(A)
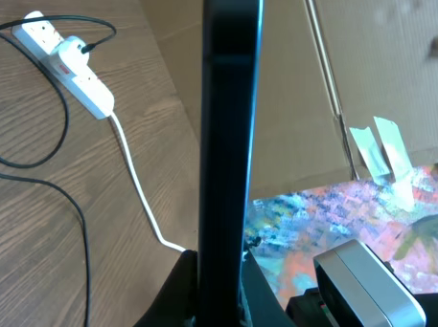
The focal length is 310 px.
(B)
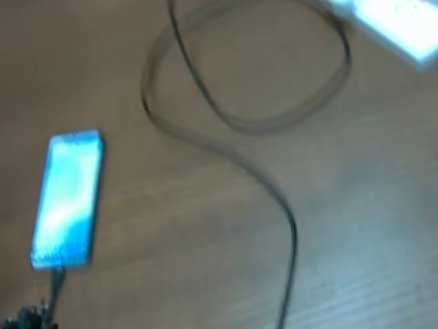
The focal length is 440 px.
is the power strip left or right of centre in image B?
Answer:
right
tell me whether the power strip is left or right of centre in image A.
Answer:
left
